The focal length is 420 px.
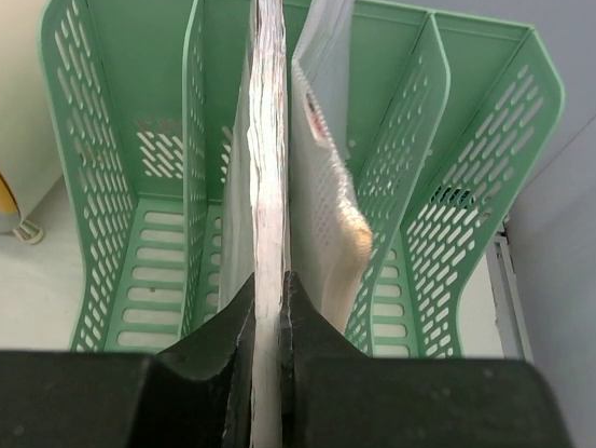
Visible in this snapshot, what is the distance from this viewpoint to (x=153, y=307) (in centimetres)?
42.4

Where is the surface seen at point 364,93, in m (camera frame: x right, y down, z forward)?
(0.058, -0.112, 0.368)

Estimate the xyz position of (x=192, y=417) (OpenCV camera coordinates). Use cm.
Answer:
(-1.3, 2.4, 5.1)

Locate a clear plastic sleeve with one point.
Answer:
(326, 186)

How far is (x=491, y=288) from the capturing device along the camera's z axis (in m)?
0.53

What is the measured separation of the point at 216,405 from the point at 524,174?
1.002 ft

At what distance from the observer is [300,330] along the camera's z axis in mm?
92

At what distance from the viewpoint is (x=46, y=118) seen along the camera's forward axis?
350mm

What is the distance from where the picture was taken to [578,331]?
0.46 meters

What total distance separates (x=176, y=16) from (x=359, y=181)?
0.23 metres

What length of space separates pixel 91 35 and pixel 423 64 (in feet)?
0.78

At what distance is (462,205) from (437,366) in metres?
0.38

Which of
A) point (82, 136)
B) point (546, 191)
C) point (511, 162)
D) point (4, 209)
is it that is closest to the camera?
point (82, 136)

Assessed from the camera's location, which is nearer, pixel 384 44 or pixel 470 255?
pixel 384 44

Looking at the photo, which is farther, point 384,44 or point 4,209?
point 4,209

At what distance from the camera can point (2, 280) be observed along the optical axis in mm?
418

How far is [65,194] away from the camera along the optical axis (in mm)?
483

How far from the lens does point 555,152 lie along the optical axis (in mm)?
539
